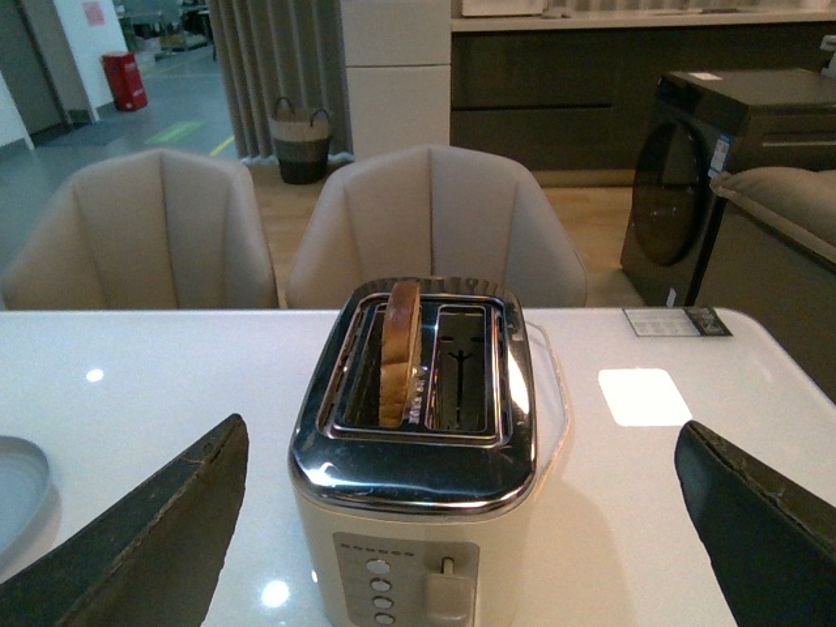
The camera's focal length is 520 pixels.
horizontal and vertical gripper correction for the toaster: left 1 cm / down 15 cm
the bread depth along approach from the jaw tips: 22 cm
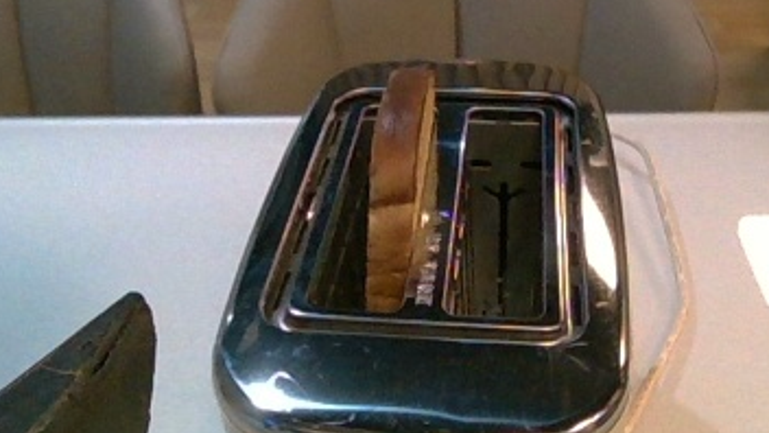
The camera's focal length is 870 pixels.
horizontal and vertical gripper correction for the toaster near (x=429, y=407): left 1 cm / down 15 cm
the bread near (x=403, y=178) depth along approach from the jaw tips: 21 cm
